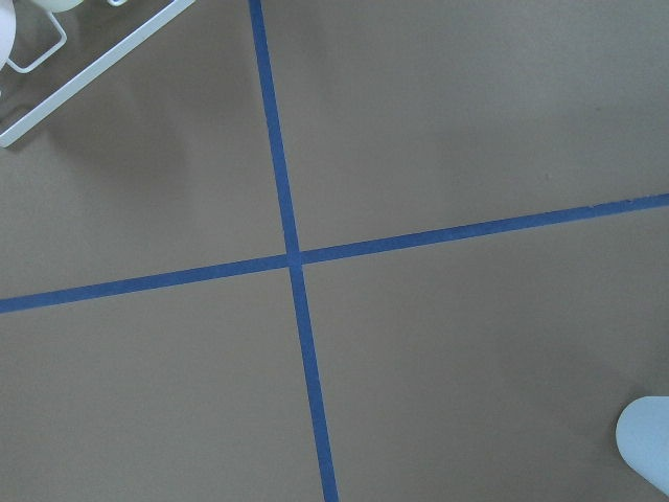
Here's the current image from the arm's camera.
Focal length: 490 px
In three-dimensional space, how far apart are point (413,81) and point (471,401) in m? Answer: 0.251 metres
In this picture, how far from the camera is point (528,56) in m? Answer: 0.393 metres
Checking: how far is point (413,81) from my camera right now in m? Answer: 0.387 metres
Given 0.7 metres, is point (191,370) nearer the camera than that? Answer: yes
I need to know: is point (213,87) over 0.66 metres from the camera? Answer: no
the camera and point (120,284) less than 0.2 metres apart? Answer: no
In this picture, how far from the camera is point (471,401) in m? Answer: 0.361 metres
quick q: point (360,286) under 0.3 metres from the cam? Answer: no
